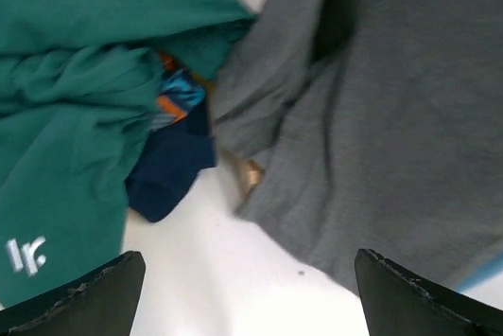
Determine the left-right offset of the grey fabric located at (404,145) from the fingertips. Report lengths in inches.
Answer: right: 5.5 inches
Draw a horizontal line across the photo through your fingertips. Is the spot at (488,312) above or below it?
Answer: below
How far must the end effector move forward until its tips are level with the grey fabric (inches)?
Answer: ~6.6 inches
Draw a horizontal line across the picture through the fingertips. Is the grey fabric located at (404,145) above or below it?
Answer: above
